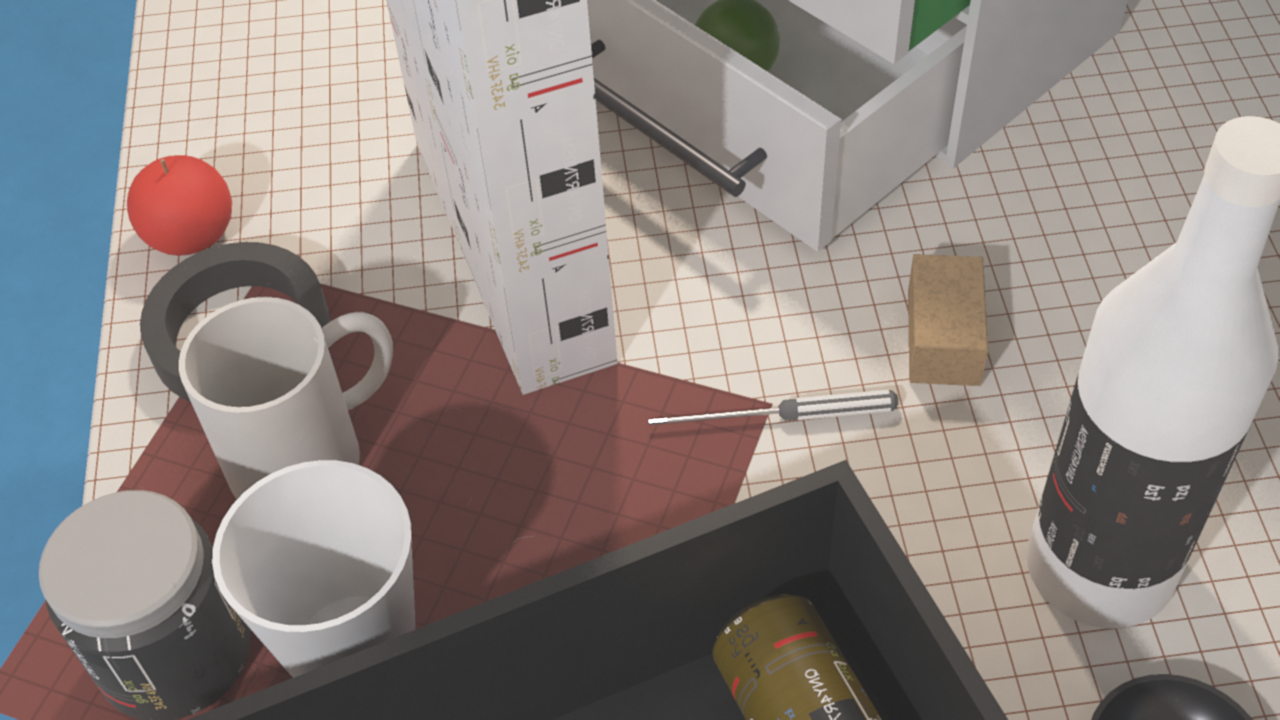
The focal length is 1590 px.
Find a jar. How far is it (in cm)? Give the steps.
Pixel: (143, 605)
Edge pixels: (68, 644), (213, 572)
Span in pixels = √((213 − 68)² + (644 − 572)²) = 162 px
Physical span ≈ 7.1 cm
Depth = focal length × physical span ÷ span in pixels = 1590 × 7.1 ÷ 162 = 69.7 cm
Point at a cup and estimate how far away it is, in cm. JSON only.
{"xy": [318, 562], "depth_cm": 79.5}
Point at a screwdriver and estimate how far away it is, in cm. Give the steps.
Pixel: (810, 407)
Edge pixels: (649, 422), (898, 399)
Span in pixels = √((898 − 649)² + (422 − 399)²) = 250 px
Physical span ≈ 13.7 cm
Depth = focal length × physical span ÷ span in pixels = 1590 × 13.7 ÷ 250 = 87.1 cm
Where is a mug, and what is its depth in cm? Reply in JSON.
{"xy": [265, 369], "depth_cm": 86.3}
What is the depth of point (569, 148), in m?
0.765
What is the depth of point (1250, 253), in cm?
60.7
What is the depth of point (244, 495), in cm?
74.0
